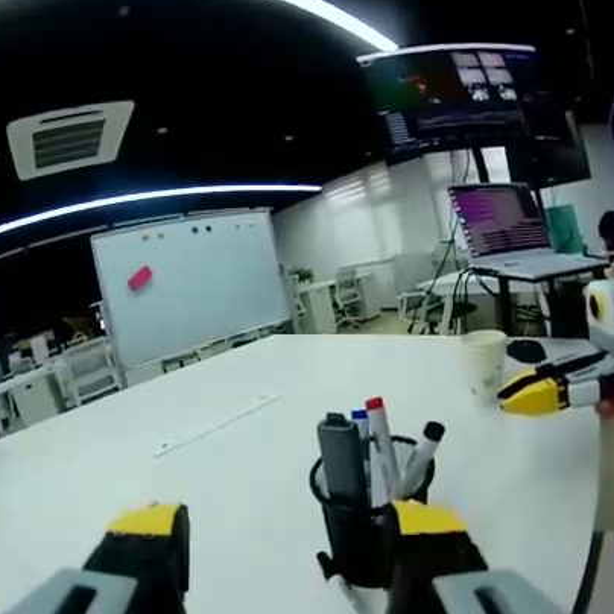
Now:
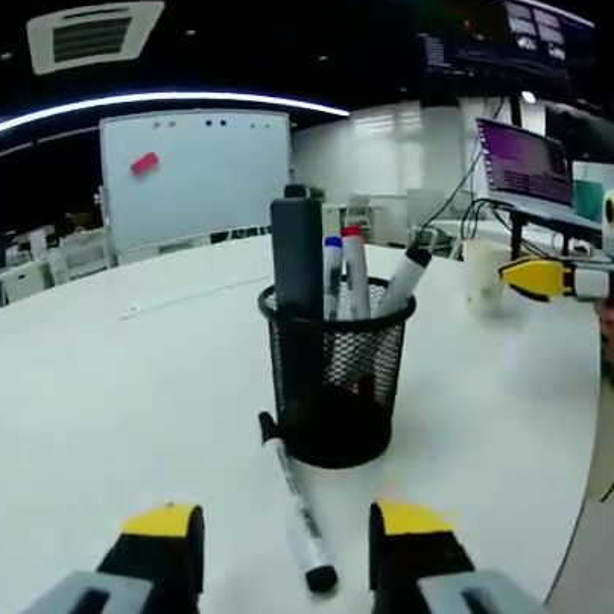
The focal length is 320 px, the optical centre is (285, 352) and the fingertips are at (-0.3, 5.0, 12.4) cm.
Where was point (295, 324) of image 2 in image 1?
[346, 511]
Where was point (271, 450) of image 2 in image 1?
[334, 585]
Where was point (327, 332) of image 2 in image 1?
[373, 514]
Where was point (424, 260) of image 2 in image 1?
[437, 434]
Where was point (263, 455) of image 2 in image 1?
[328, 589]
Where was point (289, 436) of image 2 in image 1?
[344, 567]
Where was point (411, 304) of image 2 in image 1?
[431, 465]
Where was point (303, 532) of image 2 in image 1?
out of view
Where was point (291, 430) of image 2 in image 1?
[343, 560]
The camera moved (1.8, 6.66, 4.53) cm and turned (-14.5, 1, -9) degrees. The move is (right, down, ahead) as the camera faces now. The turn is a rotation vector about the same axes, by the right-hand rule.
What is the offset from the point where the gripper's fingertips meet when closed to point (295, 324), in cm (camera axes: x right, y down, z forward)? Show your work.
Match in image 1: (346, 511)
Lens distortion: too large to triangulate
Estimated depth ≈ 14.6 cm
Right of the camera = (x − centre x) × depth / focal length = (295 − 285) × 14.6 / 320 = 0.5 cm
Down from the camera = (y − centre y) × depth / focal length = (324 − 352) × 14.6 / 320 = -1.3 cm
From the fingertips = (right, down, depth) − fingertips = (0.5, -1.3, 14.6) − (-0.3, 5.0, 12.4) = (0.8, -6.3, 2.2) cm
Between the fingers? no
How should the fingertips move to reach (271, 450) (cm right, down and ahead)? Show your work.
Match in image 1: (334, 585)
Lens distortion: too large to triangulate
Estimated depth ≈ 18.6 cm
Right of the camera ≈ -0.9 cm
Down from the camera ≈ 5.9 cm
From the fingertips = (right, down, depth) − fingertips = (-0.9, 5.9, 18.6) − (-0.3, 5.0, 12.4) = (-0.6, 0.9, 6.2) cm
Between the fingers? no
